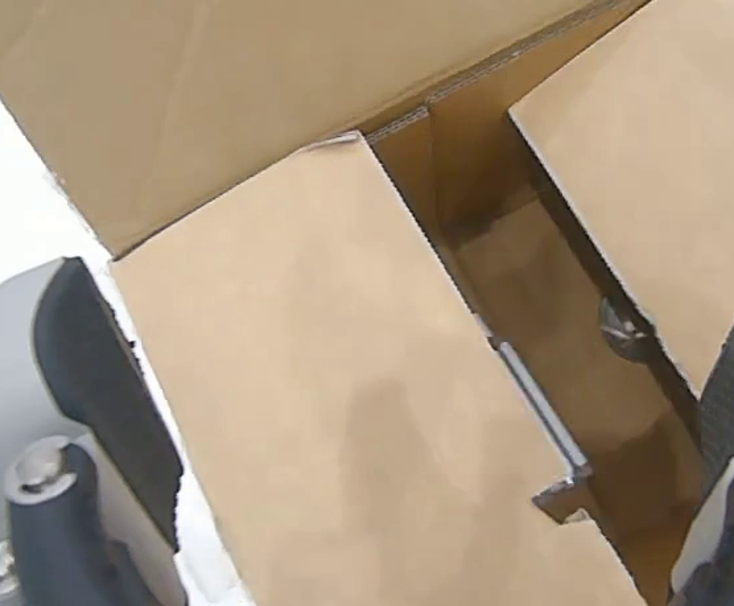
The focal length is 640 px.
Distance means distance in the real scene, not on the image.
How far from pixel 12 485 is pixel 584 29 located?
0.293m

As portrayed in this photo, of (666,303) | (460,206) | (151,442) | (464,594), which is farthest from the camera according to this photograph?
(460,206)

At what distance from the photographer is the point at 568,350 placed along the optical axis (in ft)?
1.286

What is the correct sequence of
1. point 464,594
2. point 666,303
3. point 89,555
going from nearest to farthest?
1. point 89,555
2. point 464,594
3. point 666,303

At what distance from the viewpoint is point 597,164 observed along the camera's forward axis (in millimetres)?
283

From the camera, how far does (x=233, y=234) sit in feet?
0.868

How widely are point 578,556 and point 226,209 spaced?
19.1cm

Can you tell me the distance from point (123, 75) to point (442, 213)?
7.91 inches

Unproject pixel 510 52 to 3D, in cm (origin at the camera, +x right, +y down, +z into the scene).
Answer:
(6.5, -11.5, 27.9)

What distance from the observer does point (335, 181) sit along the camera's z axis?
0.861 ft

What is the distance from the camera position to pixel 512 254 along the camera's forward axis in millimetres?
414

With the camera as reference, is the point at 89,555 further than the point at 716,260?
No

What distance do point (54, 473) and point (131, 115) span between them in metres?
0.215

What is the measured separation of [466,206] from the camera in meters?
0.394

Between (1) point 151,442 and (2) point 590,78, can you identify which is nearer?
(1) point 151,442

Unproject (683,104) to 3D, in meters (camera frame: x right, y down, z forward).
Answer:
(0.143, -0.090, 0.270)

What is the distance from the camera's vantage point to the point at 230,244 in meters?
0.264

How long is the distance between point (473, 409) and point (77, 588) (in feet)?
0.593

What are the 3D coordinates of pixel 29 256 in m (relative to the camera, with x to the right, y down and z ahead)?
(-0.239, -0.033, 0.462)

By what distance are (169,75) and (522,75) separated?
0.159m

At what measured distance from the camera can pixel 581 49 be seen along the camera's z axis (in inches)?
11.65

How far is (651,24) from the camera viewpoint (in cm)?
28.1

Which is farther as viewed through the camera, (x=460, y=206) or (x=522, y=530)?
(x=460, y=206)
